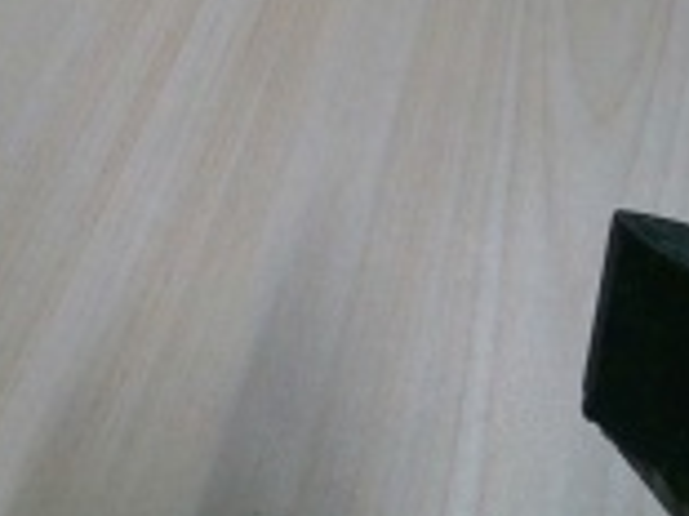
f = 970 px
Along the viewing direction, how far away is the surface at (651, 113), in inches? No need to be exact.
8 in
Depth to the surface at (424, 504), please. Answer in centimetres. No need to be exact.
15 cm
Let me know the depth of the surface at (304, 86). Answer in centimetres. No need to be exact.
18 cm
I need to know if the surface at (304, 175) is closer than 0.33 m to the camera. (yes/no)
yes
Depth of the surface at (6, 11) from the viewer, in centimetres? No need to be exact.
17 cm
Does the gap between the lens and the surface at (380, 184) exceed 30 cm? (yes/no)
no
